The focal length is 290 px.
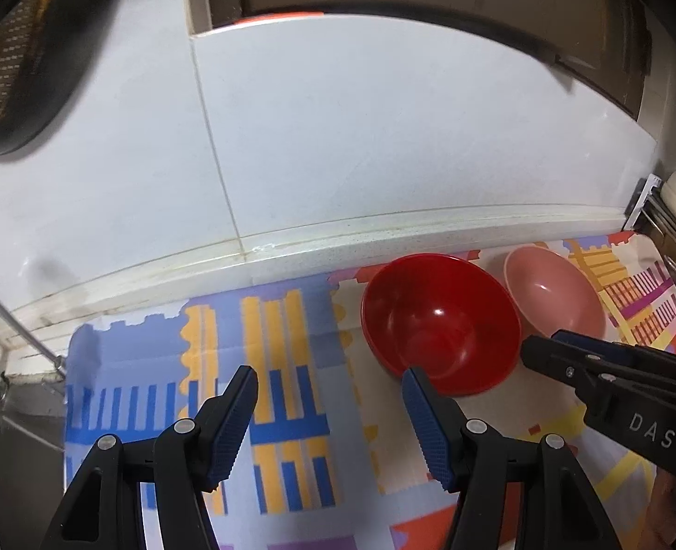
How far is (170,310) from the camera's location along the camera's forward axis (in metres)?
0.250

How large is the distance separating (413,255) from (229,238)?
0.532 ft

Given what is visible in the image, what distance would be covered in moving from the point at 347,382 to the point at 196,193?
0.644 feet

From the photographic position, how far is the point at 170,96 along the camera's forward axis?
14.5 centimetres

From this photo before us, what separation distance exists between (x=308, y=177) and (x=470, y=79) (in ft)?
0.548

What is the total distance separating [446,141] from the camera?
0.734ft

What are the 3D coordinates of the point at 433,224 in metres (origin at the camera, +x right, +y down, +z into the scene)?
(0.100, -0.053, 0.286)

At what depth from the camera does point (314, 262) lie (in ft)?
0.896

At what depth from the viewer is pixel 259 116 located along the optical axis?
7.02 inches

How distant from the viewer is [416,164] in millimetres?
237

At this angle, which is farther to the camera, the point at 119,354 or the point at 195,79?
the point at 119,354

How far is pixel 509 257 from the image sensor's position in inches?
9.39

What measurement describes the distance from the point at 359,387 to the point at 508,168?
0.270m

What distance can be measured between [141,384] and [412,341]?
250 millimetres

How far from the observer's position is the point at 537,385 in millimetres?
200

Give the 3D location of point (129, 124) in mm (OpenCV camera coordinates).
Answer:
(-151, -115, 147)

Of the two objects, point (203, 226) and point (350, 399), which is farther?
point (203, 226)

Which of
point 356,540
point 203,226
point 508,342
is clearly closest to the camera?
point 356,540

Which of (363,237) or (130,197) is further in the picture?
(363,237)

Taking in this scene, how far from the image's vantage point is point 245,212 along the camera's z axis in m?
0.234

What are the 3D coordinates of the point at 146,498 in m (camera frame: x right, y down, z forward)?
(-0.153, 0.174, 0.135)

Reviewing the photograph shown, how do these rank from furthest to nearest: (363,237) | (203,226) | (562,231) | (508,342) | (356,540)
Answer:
(562,231) > (363,237) > (203,226) > (508,342) > (356,540)

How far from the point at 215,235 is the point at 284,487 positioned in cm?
21.5
